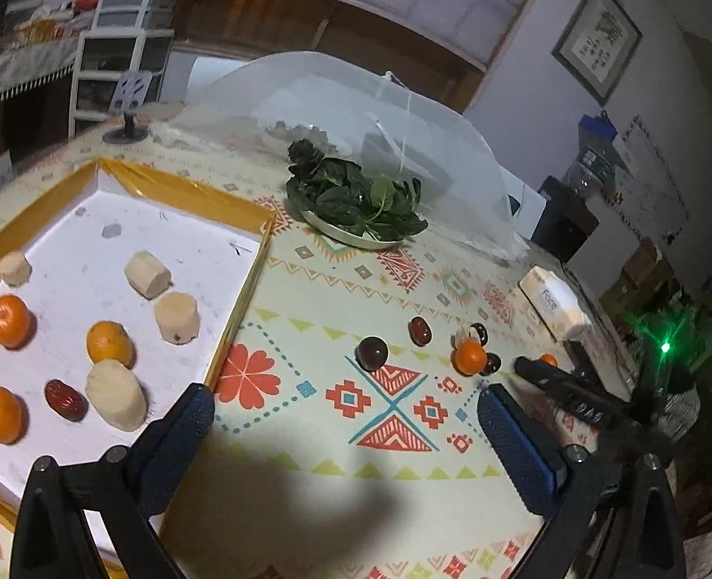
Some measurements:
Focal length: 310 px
(1) How far away from the viewer does the point at x=501, y=248 sit?
A. 109.7 centimetres B. 222.5 centimetres C. 54.1 centimetres
Solution: C
(2) How far back from the lens is the point at x=587, y=164?
A. 61.4 centimetres B. 14.4 centimetres C. 29.7 centimetres D. 127.0 centimetres
Solution: D
(3) Tell me how far into the scene the point at x=348, y=550 sits, measured from the camera.
A. 60.4 centimetres B. 37.5 centimetres C. 23.3 centimetres D. 14.4 centimetres
Solution: D
(4) Which of the point at x=203, y=478 or the point at x=534, y=448 is the shorter distance from the camera?
A. the point at x=534, y=448 B. the point at x=203, y=478
Solution: A
(5) Would you say the point at x=222, y=223 or the point at x=502, y=501 is farther from the camera?
A. the point at x=502, y=501 B. the point at x=222, y=223
Solution: B
